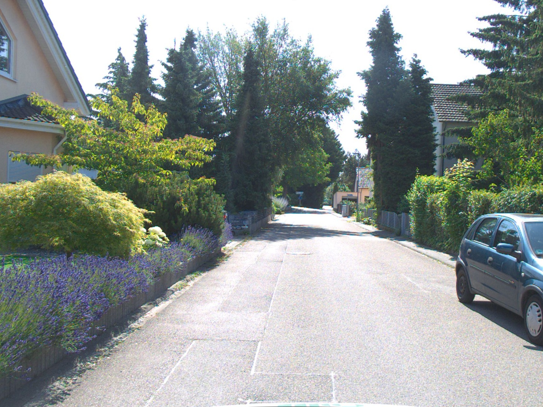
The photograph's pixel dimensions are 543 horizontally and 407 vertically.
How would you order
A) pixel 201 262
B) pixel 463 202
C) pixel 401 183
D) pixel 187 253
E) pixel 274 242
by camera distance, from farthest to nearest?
pixel 401 183 → pixel 274 242 → pixel 463 202 → pixel 201 262 → pixel 187 253

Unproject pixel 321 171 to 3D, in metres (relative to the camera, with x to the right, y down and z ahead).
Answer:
(7.04, -4.26, 76.21)

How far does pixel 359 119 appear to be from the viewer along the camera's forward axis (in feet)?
110

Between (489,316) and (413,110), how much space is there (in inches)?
963

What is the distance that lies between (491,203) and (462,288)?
621cm

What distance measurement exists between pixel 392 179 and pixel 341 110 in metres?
6.14

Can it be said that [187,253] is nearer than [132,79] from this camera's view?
Yes

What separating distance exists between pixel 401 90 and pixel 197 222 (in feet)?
70.7

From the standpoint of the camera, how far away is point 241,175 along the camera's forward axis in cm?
2776

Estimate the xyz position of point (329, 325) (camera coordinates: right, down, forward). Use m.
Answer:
(0.70, 1.42, 6.66)

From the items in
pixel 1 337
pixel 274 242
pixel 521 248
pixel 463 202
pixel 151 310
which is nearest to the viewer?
pixel 1 337

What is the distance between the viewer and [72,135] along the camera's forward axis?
14.1m

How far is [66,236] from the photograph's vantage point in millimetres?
6999

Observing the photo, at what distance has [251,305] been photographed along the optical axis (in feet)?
25.5

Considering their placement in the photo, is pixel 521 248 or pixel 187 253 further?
pixel 187 253

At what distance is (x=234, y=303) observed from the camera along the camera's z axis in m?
7.84

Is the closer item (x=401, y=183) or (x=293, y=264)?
(x=293, y=264)

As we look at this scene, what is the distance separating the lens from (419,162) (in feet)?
103

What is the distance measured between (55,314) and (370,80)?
104 ft

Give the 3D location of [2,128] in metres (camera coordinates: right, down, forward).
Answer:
(-6.51, -1.73, 13.54)

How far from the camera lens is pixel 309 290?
29.6 ft

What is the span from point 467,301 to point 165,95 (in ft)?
61.6

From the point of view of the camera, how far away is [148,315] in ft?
23.2
